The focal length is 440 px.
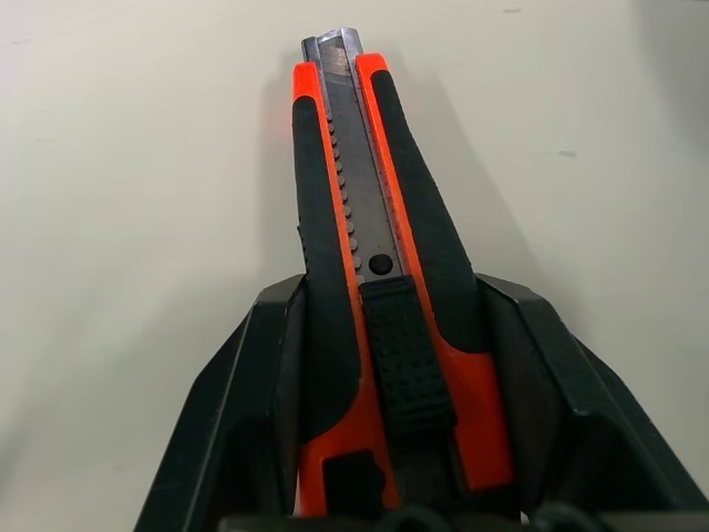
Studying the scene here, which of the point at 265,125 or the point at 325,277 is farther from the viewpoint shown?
the point at 265,125

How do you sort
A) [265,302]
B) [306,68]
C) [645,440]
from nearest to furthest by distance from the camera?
[645,440] → [265,302] → [306,68]

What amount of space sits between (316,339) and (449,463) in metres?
0.032

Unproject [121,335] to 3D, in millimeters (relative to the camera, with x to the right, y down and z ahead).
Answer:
(-54, 16, 101)

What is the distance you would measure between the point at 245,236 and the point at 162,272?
0.86 inches

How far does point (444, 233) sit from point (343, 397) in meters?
0.041

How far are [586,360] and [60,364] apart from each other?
0.349 feet

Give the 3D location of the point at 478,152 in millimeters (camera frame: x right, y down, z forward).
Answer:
(33, -31, 118)

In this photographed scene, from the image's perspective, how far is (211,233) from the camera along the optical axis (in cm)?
11.0

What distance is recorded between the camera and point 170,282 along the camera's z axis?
106 mm

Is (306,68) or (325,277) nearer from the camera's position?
(325,277)

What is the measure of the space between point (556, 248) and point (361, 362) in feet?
0.187

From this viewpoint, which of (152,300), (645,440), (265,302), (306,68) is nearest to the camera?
(645,440)

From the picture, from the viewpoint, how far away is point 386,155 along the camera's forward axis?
0.107m

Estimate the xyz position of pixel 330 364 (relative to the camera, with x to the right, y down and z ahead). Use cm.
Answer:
(-0.4, 1.8, 8.0)

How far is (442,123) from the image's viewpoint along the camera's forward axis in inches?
4.79

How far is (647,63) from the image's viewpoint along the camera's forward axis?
0.137m

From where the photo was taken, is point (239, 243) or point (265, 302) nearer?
point (265, 302)

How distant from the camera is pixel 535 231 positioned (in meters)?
0.106

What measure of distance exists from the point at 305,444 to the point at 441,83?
0.106 metres

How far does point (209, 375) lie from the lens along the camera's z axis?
6.7 cm

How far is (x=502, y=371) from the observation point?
0.077m

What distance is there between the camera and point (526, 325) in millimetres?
69
